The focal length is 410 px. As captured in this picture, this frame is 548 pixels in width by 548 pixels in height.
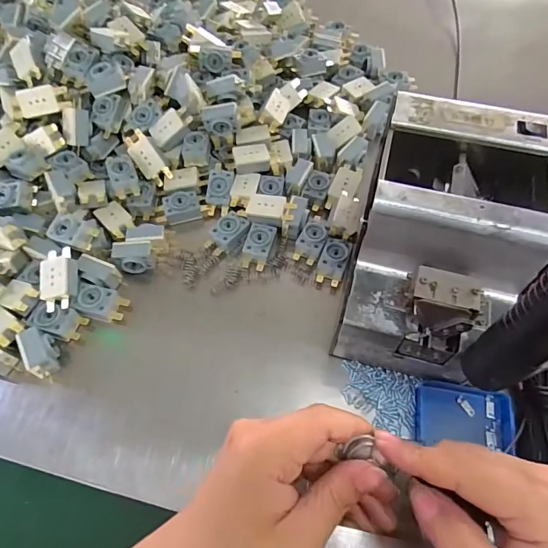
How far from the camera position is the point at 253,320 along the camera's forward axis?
396mm

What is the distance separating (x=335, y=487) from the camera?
21.0 cm

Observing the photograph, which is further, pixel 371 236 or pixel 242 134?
pixel 242 134

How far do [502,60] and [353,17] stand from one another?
0.254 metres

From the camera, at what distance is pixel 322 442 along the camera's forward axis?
21.2cm

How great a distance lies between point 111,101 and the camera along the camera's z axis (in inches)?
17.81

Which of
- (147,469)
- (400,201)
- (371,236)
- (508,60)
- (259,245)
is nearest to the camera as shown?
(400,201)

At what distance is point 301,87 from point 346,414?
420mm

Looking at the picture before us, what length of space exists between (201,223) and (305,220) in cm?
11.5

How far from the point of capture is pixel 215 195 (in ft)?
1.445

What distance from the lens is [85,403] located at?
35.1cm

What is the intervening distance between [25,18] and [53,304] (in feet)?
1.315

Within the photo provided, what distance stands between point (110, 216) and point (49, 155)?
3.87 inches

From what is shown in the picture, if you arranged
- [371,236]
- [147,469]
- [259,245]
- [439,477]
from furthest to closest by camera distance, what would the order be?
[259,245]
[147,469]
[371,236]
[439,477]

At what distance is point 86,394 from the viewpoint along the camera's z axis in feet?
1.165

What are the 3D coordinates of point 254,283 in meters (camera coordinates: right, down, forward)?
(-0.019, 0.010, 0.408)

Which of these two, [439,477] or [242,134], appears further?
[242,134]

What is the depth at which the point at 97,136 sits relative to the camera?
45.5 cm

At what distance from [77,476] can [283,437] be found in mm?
208

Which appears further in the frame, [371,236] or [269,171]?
[269,171]

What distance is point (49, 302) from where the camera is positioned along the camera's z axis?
372 mm

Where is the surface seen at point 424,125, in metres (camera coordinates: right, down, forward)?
(0.112, -0.111, 0.306)

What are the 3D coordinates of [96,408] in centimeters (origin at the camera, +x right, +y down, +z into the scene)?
(-15.1, 11.4, 34.9)
